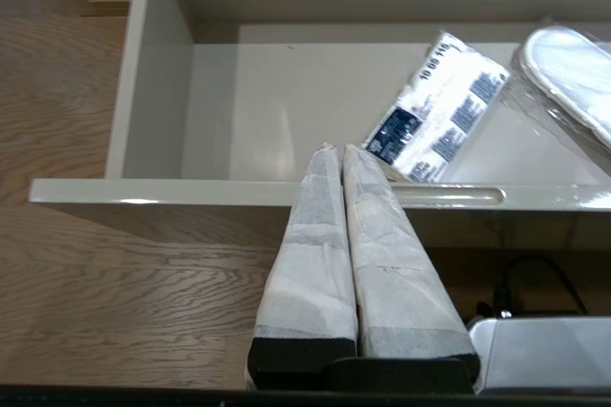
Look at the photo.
Prompt: check: width of the white printed packet at (437,114) < 5 cm?
Response: No

Prompt: Compute the depth of the white printed packet at (437,114) in camera coordinates. Use cm. No need to be exact.
Response: About 48 cm

